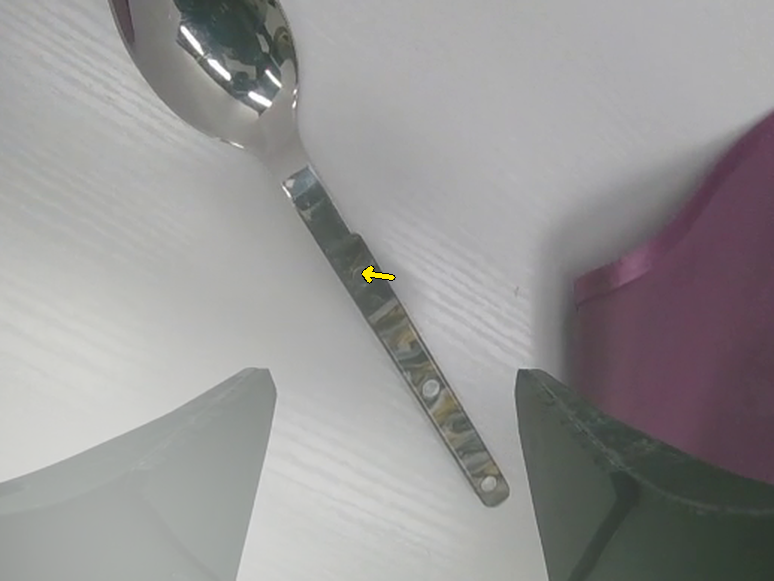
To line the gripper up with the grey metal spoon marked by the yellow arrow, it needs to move 0.009 m to the left.
